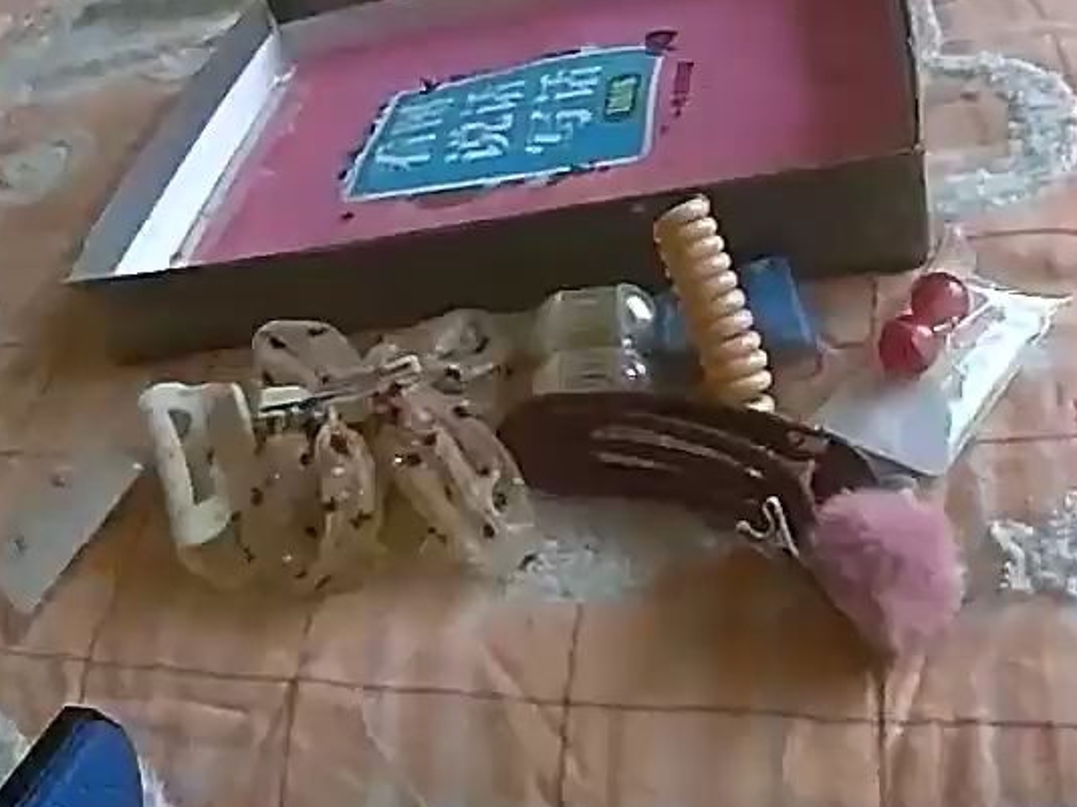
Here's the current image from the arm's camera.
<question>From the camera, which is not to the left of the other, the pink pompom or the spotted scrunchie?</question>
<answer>the pink pompom</answer>
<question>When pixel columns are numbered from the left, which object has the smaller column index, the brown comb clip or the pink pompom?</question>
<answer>the brown comb clip</answer>
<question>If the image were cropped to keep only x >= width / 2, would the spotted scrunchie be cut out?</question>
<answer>yes</answer>
